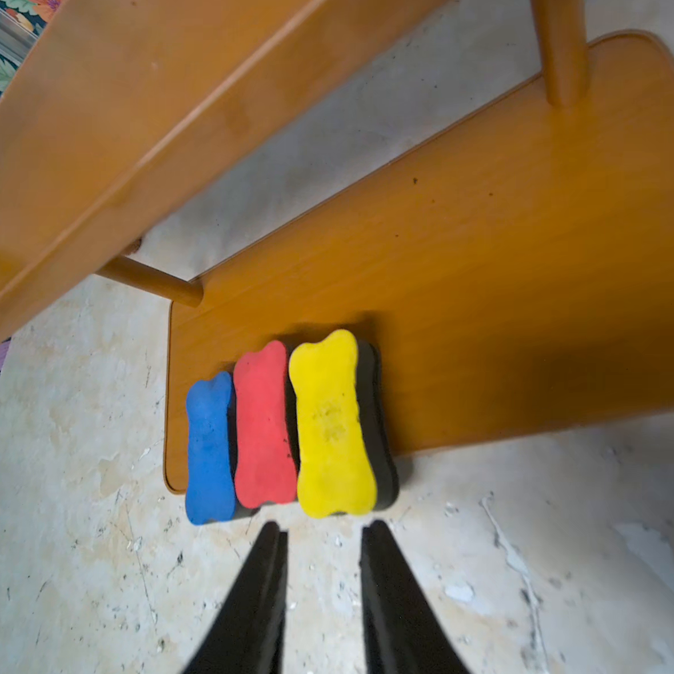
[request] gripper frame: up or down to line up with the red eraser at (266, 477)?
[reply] To aim directly at the red eraser at (266, 477), the end effector must shift, in its own frame, down.
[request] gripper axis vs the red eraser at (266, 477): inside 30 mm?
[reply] No.
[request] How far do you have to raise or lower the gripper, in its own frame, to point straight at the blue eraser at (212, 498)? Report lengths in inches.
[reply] The up/down move of the end effector in its own frame that lines it up with the blue eraser at (212, 498) is 2.8 in down.
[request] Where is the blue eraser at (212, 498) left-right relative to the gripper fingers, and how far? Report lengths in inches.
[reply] That's 2.0 in to the left.
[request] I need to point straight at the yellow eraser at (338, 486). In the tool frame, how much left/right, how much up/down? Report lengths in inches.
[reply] Move the gripper 0.4 in to the right and 1.3 in down.
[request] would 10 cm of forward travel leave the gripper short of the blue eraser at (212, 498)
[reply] No.
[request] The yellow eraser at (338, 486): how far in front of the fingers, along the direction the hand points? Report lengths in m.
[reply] About 0.046 m, forward only.
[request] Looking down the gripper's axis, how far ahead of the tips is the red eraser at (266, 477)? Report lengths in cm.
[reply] About 6.4 cm.
